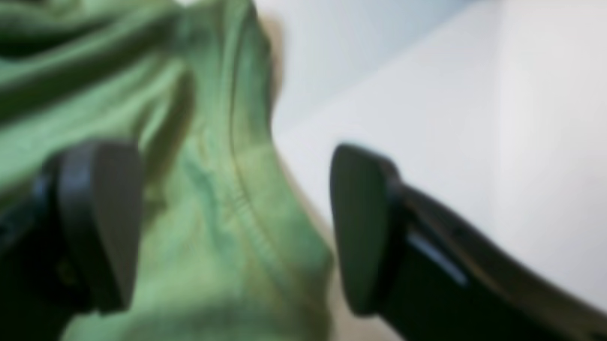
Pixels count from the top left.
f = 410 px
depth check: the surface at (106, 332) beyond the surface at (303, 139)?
No
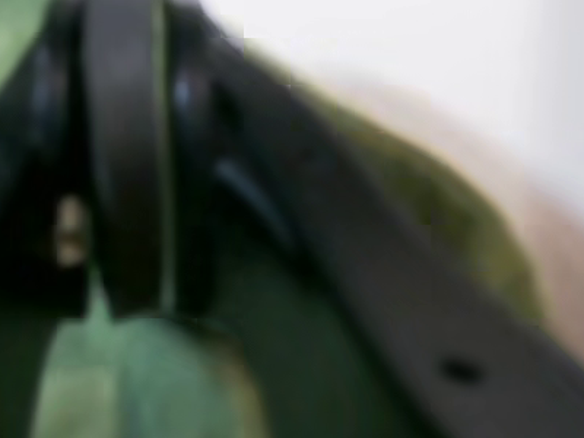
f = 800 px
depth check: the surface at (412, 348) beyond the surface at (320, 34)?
No
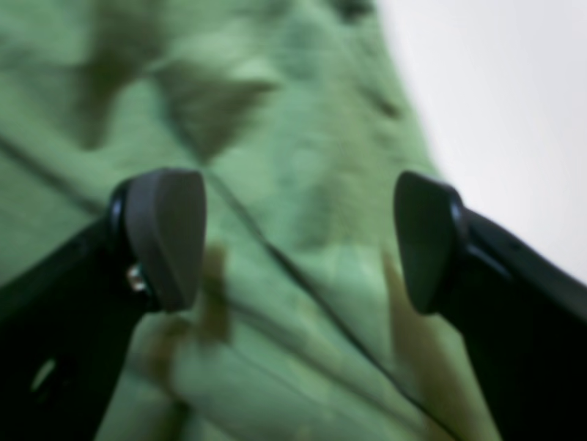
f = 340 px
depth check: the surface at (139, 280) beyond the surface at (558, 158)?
No
